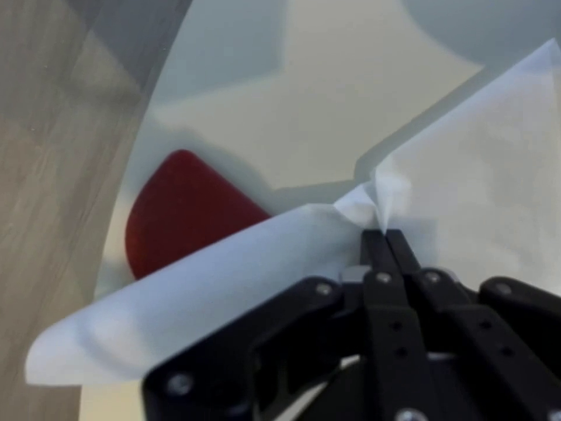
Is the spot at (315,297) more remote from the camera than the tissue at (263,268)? no
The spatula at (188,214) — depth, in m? 0.17 m
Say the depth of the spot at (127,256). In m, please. 0.18 m
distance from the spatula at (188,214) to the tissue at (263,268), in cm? 4 cm
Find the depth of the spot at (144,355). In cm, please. 17 cm
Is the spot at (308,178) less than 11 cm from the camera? no
